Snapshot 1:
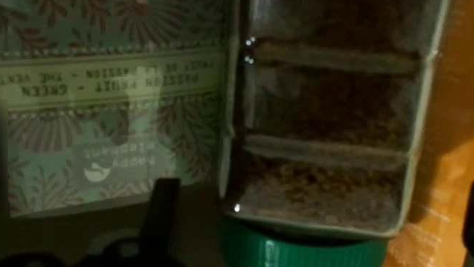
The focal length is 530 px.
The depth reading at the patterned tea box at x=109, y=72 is one hundred sixty-three millimetres.
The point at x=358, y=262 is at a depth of one hundred seventy-six millimetres.
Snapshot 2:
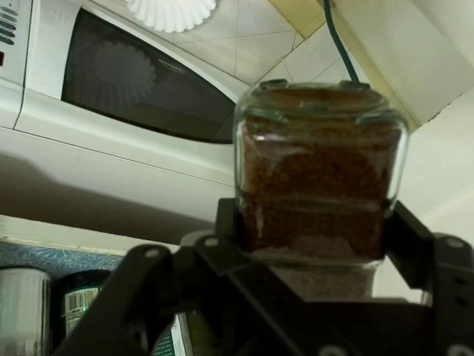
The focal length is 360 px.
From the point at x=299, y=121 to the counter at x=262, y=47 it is five hundred eighty millimetres.
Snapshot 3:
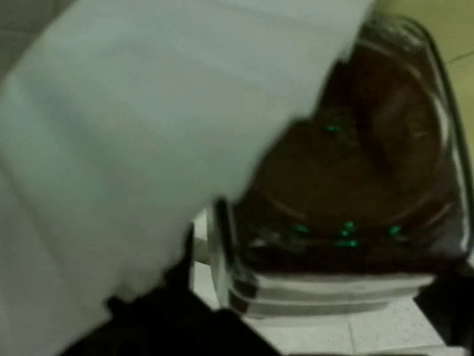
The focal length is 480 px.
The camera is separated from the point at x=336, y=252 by one hundred nineteen millimetres.
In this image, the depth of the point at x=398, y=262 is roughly one hundred nineteen millimetres.
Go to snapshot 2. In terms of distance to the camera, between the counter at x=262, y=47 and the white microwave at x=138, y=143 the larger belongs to the counter.
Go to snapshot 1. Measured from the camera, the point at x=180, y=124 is one hundred eighty-three millimetres away.
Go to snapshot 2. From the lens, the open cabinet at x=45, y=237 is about three hundred twenty-seven millimetres away.
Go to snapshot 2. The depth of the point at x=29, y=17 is three hundred eighty-seven millimetres.
